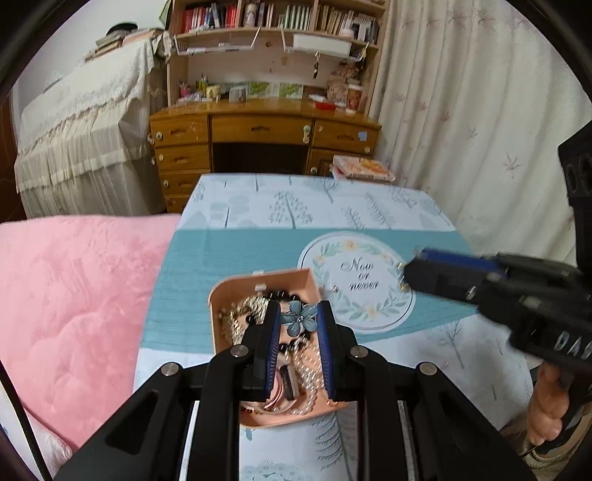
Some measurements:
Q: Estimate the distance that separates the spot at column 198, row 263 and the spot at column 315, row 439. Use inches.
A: 11.8in
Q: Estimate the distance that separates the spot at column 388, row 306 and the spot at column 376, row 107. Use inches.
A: 46.0in
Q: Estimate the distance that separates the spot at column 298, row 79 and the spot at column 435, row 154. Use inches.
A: 41.6in
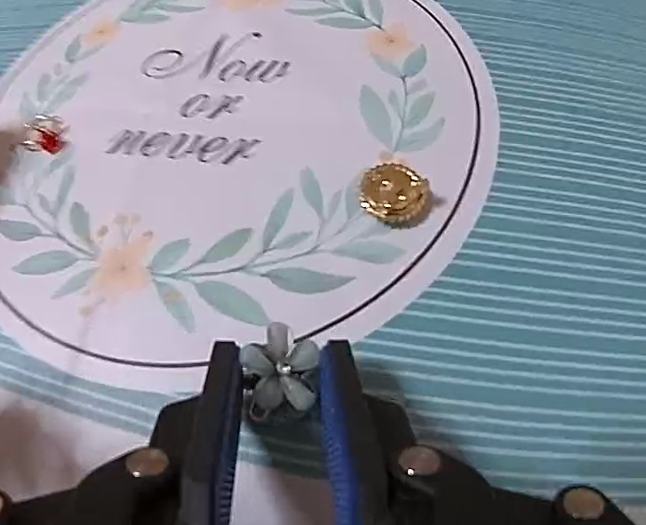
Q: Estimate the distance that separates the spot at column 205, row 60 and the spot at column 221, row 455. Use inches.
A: 6.2in
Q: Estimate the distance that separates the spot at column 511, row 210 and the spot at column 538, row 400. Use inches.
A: 2.2in
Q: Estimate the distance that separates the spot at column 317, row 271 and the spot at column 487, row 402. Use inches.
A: 2.3in
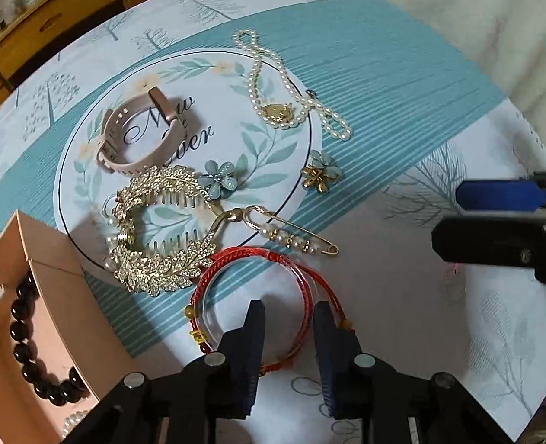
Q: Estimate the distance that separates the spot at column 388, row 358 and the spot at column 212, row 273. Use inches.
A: 4.1in
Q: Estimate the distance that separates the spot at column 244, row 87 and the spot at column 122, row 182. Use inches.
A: 4.3in
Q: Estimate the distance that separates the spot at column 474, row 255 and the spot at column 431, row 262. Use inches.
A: 2.4in
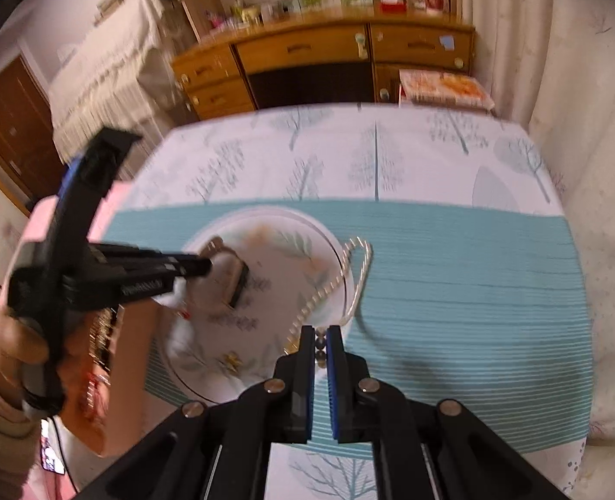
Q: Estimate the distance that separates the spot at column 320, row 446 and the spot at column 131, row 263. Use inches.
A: 7.3in
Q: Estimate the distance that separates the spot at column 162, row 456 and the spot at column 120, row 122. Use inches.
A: 62.4in
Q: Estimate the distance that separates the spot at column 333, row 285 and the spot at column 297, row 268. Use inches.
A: 1.5in
